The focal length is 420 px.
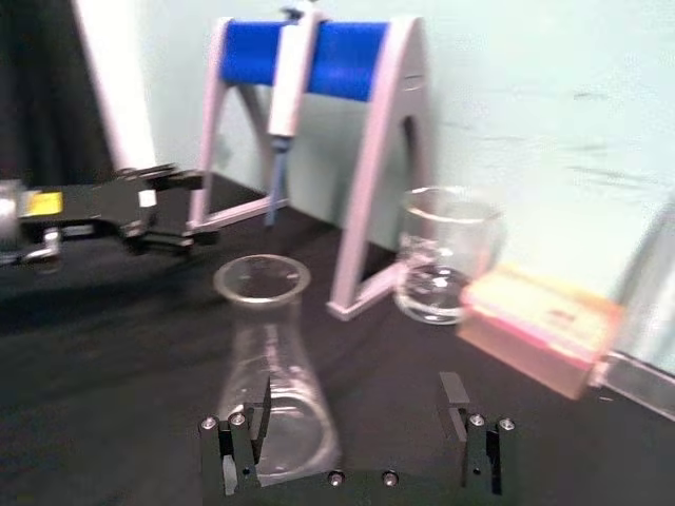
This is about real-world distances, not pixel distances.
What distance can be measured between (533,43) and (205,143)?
0.40 meters

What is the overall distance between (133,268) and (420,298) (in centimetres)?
33.8

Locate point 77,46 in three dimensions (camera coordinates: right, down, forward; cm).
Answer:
(-52.6, -42.2, 84.0)

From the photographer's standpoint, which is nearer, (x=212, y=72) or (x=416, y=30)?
(x=416, y=30)

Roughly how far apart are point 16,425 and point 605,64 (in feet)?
1.72

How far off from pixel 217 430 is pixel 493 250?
15.14 inches

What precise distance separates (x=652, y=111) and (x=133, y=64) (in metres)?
0.99

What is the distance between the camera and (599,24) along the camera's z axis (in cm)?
32.1

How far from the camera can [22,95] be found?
80.9 cm

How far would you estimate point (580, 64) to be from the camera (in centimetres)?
33.8

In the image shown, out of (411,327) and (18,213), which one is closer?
(18,213)

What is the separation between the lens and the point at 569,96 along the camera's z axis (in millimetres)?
351

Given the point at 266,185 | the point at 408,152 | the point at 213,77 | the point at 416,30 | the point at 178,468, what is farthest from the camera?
the point at 266,185

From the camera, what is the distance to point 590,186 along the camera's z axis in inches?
14.25

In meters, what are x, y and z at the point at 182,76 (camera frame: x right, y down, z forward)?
(-0.299, -0.348, 0.812)

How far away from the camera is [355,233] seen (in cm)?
39.3

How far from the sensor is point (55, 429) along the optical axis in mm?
297

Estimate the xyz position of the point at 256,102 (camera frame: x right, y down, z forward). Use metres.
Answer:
(-0.110, -0.213, 0.585)

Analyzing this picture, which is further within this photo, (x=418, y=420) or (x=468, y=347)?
(x=468, y=347)

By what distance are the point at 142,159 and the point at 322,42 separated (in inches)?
31.04

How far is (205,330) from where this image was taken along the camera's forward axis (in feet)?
1.31

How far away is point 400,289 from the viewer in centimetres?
43.2

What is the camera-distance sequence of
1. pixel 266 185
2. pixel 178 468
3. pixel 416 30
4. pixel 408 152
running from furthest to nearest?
pixel 266 185, pixel 408 152, pixel 416 30, pixel 178 468
